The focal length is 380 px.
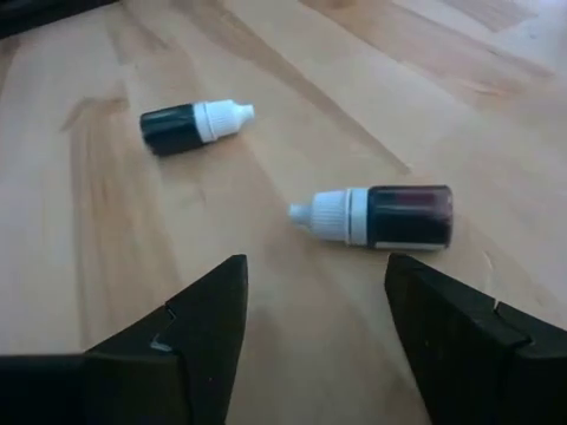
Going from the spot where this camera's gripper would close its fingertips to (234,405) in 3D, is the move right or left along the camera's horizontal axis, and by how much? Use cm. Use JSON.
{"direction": "left", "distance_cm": 2.4}

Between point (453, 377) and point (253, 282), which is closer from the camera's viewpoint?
point (453, 377)

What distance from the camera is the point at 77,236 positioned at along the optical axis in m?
0.136

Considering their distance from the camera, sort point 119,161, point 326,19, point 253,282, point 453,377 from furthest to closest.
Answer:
point 326,19 > point 119,161 > point 253,282 > point 453,377

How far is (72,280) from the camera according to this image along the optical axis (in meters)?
0.123

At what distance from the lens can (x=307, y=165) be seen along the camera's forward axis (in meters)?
0.140

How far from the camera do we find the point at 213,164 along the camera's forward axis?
0.491ft

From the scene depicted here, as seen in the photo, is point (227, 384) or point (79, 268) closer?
point (227, 384)

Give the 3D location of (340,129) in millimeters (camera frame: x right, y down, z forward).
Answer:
(23, -33, 151)

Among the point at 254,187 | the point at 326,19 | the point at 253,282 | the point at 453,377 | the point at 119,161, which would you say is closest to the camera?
the point at 453,377

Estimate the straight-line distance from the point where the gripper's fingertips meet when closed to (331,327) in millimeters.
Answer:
16

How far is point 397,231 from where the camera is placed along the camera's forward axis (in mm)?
99

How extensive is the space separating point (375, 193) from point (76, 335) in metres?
0.093

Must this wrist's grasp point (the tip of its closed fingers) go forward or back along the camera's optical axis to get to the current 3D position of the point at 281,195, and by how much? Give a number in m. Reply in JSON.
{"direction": "forward", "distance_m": 0.023}

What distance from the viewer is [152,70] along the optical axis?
0.215 m

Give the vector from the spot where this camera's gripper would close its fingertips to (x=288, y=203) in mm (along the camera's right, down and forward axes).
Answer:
(-11, -21, 20)

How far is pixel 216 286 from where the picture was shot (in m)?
0.084

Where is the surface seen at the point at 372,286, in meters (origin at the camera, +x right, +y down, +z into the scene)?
(0.024, 0.020, 0.103)

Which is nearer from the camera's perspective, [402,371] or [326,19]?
[402,371]

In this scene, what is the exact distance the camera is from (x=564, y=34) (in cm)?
16.9

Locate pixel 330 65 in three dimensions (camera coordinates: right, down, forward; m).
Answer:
(0.023, -0.072, 0.185)

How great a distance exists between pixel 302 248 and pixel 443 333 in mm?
47

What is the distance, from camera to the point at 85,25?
0.289 m

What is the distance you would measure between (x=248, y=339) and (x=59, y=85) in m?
0.204

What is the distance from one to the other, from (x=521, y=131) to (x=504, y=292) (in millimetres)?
68

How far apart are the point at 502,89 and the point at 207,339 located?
0.489 feet
